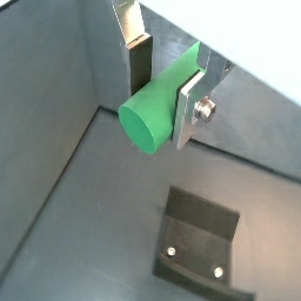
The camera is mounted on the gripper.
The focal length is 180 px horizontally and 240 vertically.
Which sits further from the lens, the fixture at (199, 241) or the point at (263, 172)?
Answer: The point at (263, 172).
Say the depth of the point at (30, 241). Give it in mm.
Answer: 298mm.
Compute the depth of the point at (273, 259) in camera coordinates. Give it in mm.
Answer: 308mm.
Which object lies further away from the lens, the point at (286, 185) or the point at (129, 13)?
Answer: The point at (286, 185).
What's the depth of the point at (253, 140) in this frame in mm?
Answer: 391mm.
